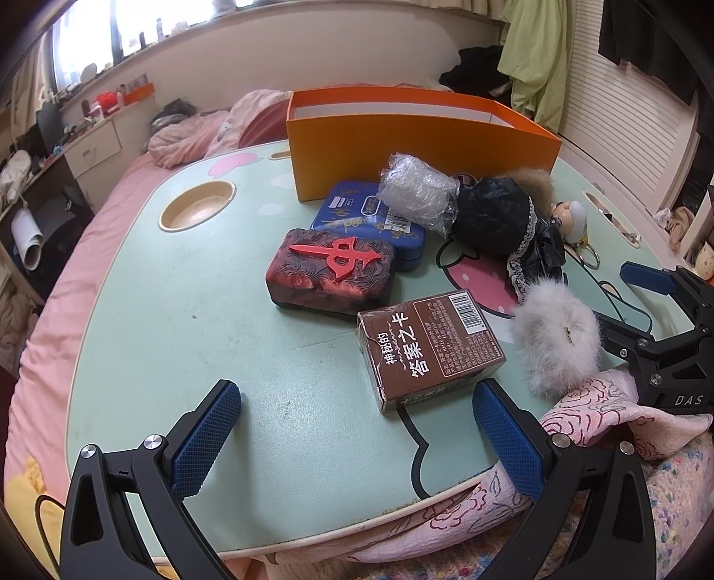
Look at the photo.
Which is farther away in this picture, the blue tin at pixel (366, 223) or the red block at pixel (330, 272)? Format: JSON Answer: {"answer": "blue tin"}
Which is farther away in this picture, the table at pixel (187, 312) or the spot at pixel (339, 90)? Format: JSON Answer: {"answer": "spot at pixel (339, 90)"}
Which is farther away in this picture, the brown card box at pixel (428, 348) or the bubble wrap at pixel (415, 192)? Format: JSON Answer: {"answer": "bubble wrap"}
Which is farther away in this picture, the spot at pixel (174, 381) or the spot at pixel (216, 249)? Format: JSON Answer: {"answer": "spot at pixel (216, 249)"}
Which is farther away in this picture, the spot at pixel (255, 113) or the spot at pixel (365, 227)? Format: JSON Answer: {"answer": "spot at pixel (255, 113)"}
Which is farther away in this picture, the spot at pixel (162, 265) or the spot at pixel (263, 142)? Format: JSON Answer: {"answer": "spot at pixel (263, 142)"}
